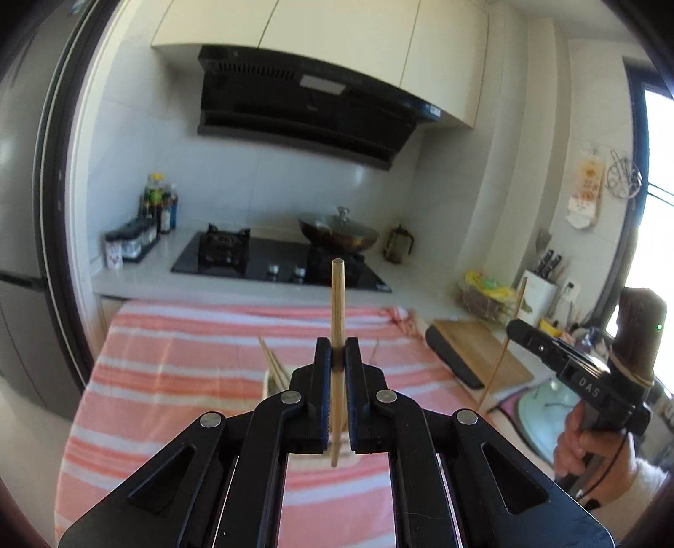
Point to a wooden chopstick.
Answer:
(338, 295)

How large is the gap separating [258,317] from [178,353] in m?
0.236

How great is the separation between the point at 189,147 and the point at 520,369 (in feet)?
4.904

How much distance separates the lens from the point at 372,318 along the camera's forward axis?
78.8cm

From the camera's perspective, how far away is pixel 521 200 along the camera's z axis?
0.831 m

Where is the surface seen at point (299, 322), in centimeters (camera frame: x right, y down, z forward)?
(-9.6, 11.7, 69.8)

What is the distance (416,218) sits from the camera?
48.40 inches

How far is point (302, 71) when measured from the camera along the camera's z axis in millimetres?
640

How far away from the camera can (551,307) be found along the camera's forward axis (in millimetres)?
786

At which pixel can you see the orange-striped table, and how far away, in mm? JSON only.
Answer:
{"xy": [169, 380], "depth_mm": 408}

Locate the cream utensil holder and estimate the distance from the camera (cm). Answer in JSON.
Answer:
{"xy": [268, 386], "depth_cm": 34.2}

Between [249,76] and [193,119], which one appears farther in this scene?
[193,119]

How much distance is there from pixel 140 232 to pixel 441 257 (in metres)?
1.167

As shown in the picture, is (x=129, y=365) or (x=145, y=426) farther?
(x=129, y=365)

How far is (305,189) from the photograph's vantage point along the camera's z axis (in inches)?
46.01

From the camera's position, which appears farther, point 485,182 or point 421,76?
point 485,182

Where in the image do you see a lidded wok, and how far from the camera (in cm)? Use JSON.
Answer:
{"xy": [337, 236], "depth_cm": 87.6}

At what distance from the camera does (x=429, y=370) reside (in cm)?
63.8

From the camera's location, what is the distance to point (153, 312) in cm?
55.3

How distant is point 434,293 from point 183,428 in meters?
0.994

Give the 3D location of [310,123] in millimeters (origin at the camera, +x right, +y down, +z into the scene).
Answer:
(-97, -627, 915)
